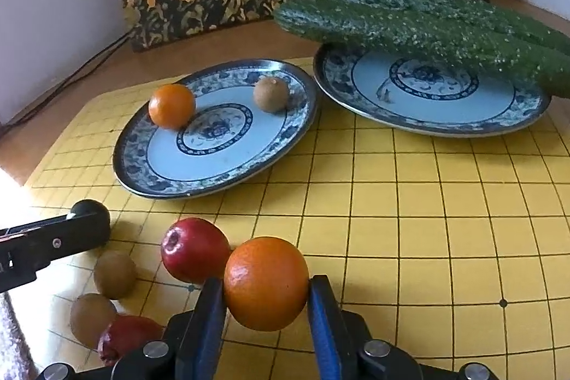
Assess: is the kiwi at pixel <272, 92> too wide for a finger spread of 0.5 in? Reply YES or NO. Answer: YES
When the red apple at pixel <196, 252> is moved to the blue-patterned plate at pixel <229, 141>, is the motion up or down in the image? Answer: up
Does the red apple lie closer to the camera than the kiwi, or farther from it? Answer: closer
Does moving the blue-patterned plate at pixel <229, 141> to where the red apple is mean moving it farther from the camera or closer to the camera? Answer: closer
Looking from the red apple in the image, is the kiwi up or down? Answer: up
